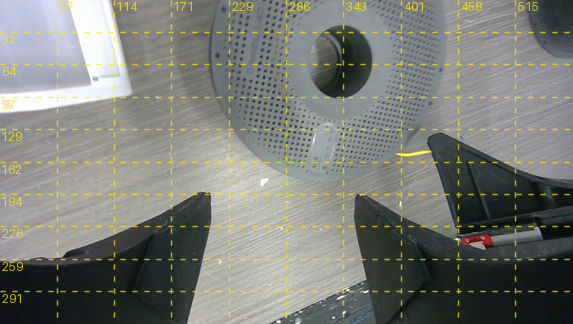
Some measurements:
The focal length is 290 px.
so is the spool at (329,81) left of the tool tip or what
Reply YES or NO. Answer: NO
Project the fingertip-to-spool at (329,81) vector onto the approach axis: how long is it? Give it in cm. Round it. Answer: 17
